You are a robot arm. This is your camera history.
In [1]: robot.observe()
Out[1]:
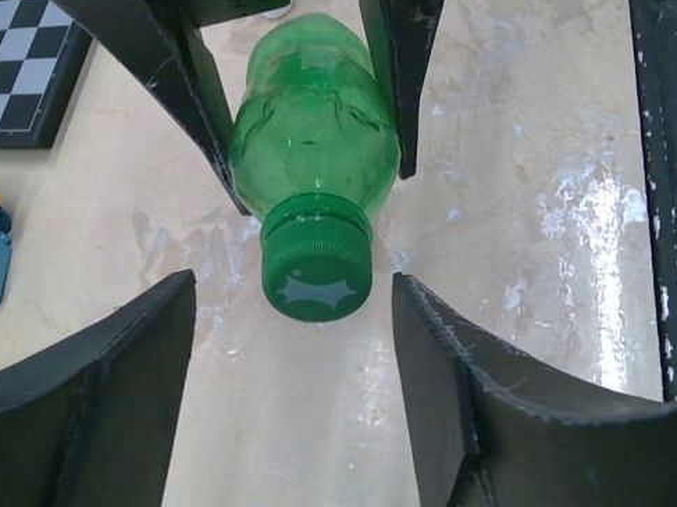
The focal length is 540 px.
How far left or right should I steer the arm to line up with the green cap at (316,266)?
Right 0.3 inches.

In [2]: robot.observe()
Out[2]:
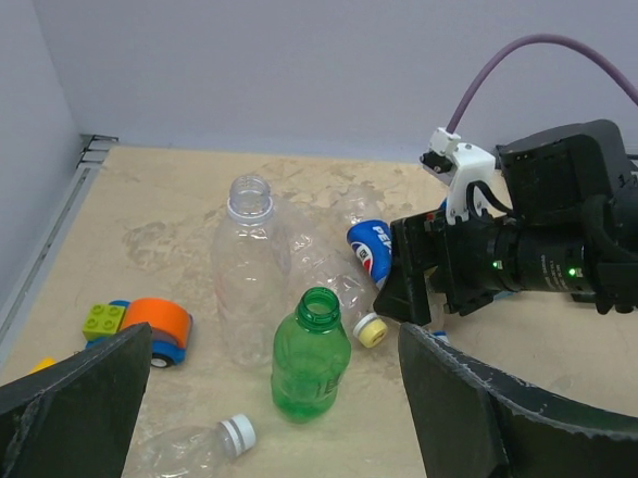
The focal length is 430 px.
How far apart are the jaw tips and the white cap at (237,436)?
9.3 inches.

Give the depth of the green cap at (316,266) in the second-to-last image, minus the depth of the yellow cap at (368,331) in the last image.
-11.0 inches.

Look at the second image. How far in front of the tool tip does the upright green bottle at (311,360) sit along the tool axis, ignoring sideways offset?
2.8 inches.

